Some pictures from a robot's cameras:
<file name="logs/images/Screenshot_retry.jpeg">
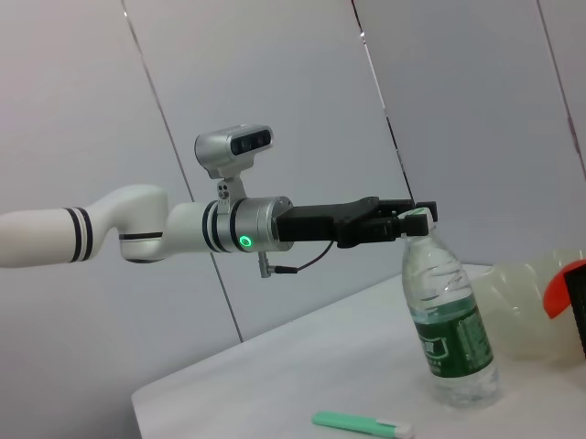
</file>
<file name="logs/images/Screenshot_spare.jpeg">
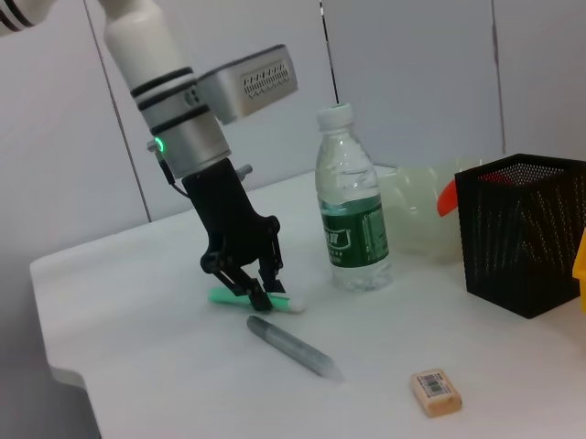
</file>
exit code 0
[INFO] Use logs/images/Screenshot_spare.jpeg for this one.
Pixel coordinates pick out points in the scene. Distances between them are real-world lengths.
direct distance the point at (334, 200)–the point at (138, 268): 34.6 cm
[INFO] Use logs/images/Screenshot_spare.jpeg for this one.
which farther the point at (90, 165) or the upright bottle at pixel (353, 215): The point at (90, 165)
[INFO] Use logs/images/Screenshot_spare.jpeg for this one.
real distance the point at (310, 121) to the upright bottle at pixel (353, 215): 56.7 cm
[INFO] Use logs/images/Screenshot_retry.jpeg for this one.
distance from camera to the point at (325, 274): 102.1 cm
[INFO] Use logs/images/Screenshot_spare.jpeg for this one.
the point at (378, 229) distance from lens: 53.2 cm
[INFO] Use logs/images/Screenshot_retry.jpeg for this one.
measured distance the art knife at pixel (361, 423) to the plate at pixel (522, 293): 28.3 cm
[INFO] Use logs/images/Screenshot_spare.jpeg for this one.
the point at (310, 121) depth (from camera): 105.4 cm
